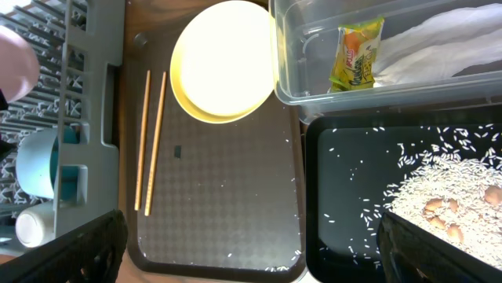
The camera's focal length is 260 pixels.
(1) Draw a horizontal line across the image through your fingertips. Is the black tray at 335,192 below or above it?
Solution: above
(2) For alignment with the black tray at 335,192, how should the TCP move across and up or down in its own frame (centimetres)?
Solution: 10.7 to the right and 12.0 down
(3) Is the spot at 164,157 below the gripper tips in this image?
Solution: no
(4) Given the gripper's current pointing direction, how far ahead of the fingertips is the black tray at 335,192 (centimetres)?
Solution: 19.0
